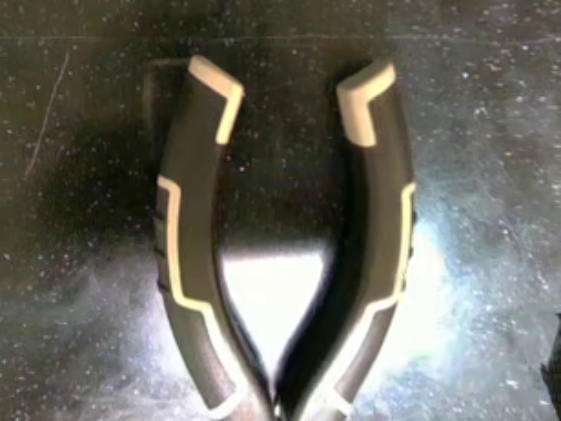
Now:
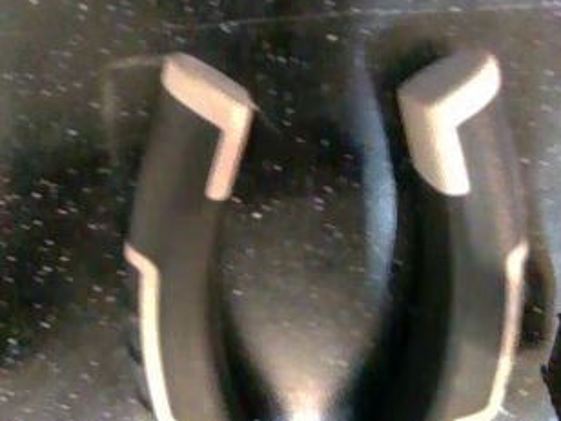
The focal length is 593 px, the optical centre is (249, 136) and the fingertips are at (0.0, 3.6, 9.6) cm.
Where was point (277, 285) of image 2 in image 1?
[254, 220]
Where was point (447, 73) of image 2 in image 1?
[365, 73]
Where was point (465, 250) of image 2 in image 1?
[375, 182]
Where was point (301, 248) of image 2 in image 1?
[271, 194]
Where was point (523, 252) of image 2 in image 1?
[413, 188]
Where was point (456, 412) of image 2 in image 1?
[371, 297]
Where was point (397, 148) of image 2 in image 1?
[335, 125]
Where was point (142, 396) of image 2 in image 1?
[162, 282]
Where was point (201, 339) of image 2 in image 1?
[206, 242]
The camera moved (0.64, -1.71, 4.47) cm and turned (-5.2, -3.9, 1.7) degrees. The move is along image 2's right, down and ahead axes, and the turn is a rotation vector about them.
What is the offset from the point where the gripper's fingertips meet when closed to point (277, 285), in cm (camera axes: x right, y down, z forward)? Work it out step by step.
Same point in image 1: (254, 220)
Lens distortion: small
Corrected for the turn = (254, 220) rotated by (5.2, 3.9, -1.7) degrees = (296, 165)
Disparity in y = 165 - 285 = -120 px
Pixels from centre = 165 - 136 = 29 px
Depth = (focal length * move down - pixels from centre * move ahead) / disparity = (593 * (-1.71) - 29 * 4.47) / (-120) = (-1014.03 - 129.63) / (-120) = -1143.66 / (-120) = 9.5 cm
Right of the camera = (x - centre x) * depth / focal length = (277 - 249) * 9.5 / 593 = 0.4 cm
Down from the camera = (y - centre y) * depth / focal length = (285 - 136) * 9.5 / 593 = 2.4 cm
From the fingertips = (right, down, depth) - fingertips = (0.4, 2.4, 9.5) - (0.0, 3.6, 9.6) = (0.4, -1.2, -0.1) cm
Is that point where the fingertips would close? maybe
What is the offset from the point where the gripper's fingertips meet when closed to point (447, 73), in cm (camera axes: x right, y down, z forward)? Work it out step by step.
Same point in image 1: (365, 73)
Lens distortion: small
Corrected for the turn = (365, 73) rotated by (5.2, 3.9, -1.7) degrees = (407, 12)
Disparity in y = 12 - 73 = -61 px
Pixels from centre = 12 - 136 = -124 px
Depth = (focal length * move down - pixels from centre * move ahead) / disparity = (593 * (-1.71) - (-124) * 4.47) / (-61) = (-1014.03 - (-554.28)) / (-61) = -459.75 / (-61) = 7.5 cm
Right of the camera = (x - centre x) * depth / focal length = (447 - 249) * 7.5 / 593 = 2.5 cm
Down from the camera = (y - centre y) * depth / focal length = (73 - 136) * 7.5 / 593 = -0.8 cm
From the fingertips = (right, down, depth) - fingertips = (2.5, -0.8, 7.5) - (0.0, 3.6, 9.6) = (2.5, -4.4, -2.1) cm
Is that point where the fingertips would close? no
